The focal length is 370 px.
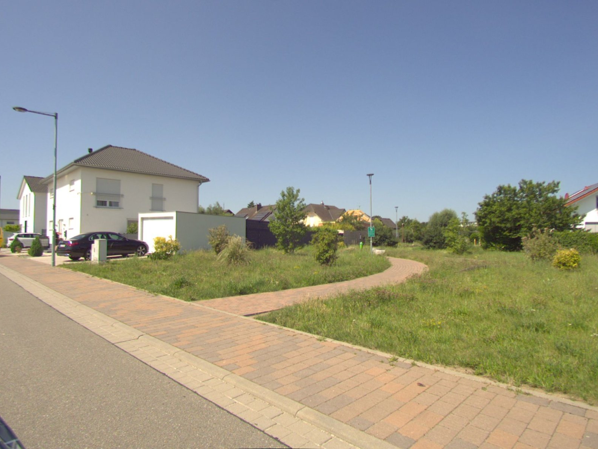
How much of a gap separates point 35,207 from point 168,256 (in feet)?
89.1

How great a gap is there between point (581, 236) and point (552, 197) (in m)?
3.94

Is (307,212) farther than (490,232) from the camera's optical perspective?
No

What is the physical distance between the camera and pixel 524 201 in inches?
1322

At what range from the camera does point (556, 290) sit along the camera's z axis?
8414mm

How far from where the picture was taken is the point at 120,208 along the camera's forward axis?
25916mm

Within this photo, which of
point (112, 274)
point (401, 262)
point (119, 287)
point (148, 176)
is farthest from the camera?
point (148, 176)

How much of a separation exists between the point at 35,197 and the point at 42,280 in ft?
101

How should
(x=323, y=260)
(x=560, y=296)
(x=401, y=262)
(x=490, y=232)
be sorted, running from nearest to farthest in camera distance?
1. (x=560, y=296)
2. (x=323, y=260)
3. (x=401, y=262)
4. (x=490, y=232)

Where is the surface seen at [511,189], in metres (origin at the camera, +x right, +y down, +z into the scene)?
(18.64, -2.99, 34.02)

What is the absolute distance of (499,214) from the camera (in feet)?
114

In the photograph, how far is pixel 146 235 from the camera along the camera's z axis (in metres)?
22.7

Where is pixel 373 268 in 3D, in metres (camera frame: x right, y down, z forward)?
(2.90, 1.68, 14.81)

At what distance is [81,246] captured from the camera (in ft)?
58.6

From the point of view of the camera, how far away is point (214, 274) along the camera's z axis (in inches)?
484

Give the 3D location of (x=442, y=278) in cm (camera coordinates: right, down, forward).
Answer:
(417, 154, 1120)

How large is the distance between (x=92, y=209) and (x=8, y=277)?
13.5 meters

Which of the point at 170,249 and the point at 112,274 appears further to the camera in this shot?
the point at 170,249

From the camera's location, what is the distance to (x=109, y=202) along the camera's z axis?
1006 inches

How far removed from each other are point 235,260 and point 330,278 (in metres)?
5.31

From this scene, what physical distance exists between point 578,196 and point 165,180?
42.8 metres

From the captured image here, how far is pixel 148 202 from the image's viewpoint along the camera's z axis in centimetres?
2734

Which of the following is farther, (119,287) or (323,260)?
(323,260)
